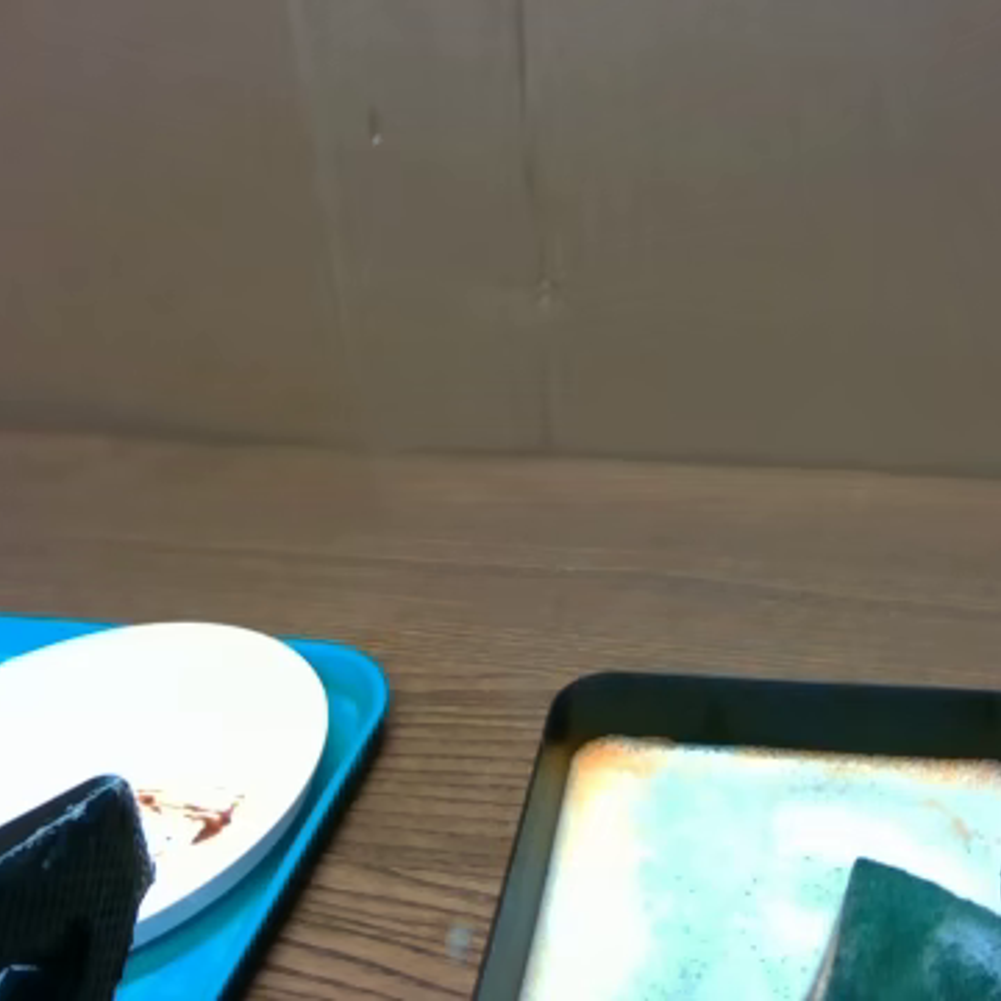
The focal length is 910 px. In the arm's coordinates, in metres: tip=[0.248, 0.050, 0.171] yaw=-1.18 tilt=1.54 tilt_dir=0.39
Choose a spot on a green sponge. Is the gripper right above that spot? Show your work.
Green sponge: pixel (921, 946)
Spot straight below the gripper: below the image
Offset right in the image ≈ 0.090 m
Offset up in the image ≈ 0.098 m
Image right, in the arm's axes = (cos(yaw), sin(yaw)) = (cos(-1.18), sin(-1.18)) = (0.381, -0.925)
Image up, in the arm's axes = (-sin(yaw), cos(yaw)) = (0.925, 0.381)
Move = offset right × image right + offset up × image up = 0.090 × (0.381, -0.925) + 0.098 × (0.925, 0.381) = (0.125, -0.046) m
New position = tip + move = (0.248, 0.050) + (0.125, -0.046) = (0.373, 0.004) m
Length of the move = √(0.125² + (-0.046)²) = 0.133 m
Lined up (within 0.02 m)? 0.133 ≥ 0.02, so no
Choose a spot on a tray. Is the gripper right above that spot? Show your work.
Tray: pixel (198, 960)
Spot straight below the gripper: below the image
Offset right in the image ≈ -0.129 m
Offset up in the image ≈ 0.122 m
Image right, in the arm's axes = (cos(yaw), sin(yaw)) = (cos(-1.18), sin(-1.18)) = (0.381, -0.925)
Image up, in the arm's axes = (-sin(yaw), cos(yaw)) = (0.925, 0.381)
Move = offset right × image right + offset up × image up = -0.129 × (0.381, -0.925) + 0.122 × (0.925, 0.381) = (0.064, 0.166) m
New position = tip + move = (0.248, 0.050) + (0.064, 0.166) = (0.312, 0.216) m
Length of the move = √(0.064² + 0.166²) = 0.178 m
Lined up (within 0.02 m)? 0.178 ≥ 0.02, so no
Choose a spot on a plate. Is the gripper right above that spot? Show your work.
Plate: pixel (173, 704)
Spot straight below the gripper: below the image
Offset right in the image ≈ -0.194 m
Offset up in the image ≈ 0.257 m
Image right, in the arm's axes = (cos(yaw), sin(yaw)) = (cos(-1.18), sin(-1.18)) = (0.381, -0.925)
Image up, in the arm's axes = (-sin(yaw), cos(yaw)) = (0.925, 0.381)
Move = offset right × image right + offset up × image up = -0.194 × (0.381, -0.925) + 0.257 × (0.925, 0.381) = (0.164, 0.277) m
New position = tip + move = (0.248, 0.050) + (0.164, 0.277) = (0.412, 0.327) m
Length of the move = √(0.164² + 0.277²) = 0.322 m
Lined up (within 0.02 m)? 0.322 ≥ 0.02, so no
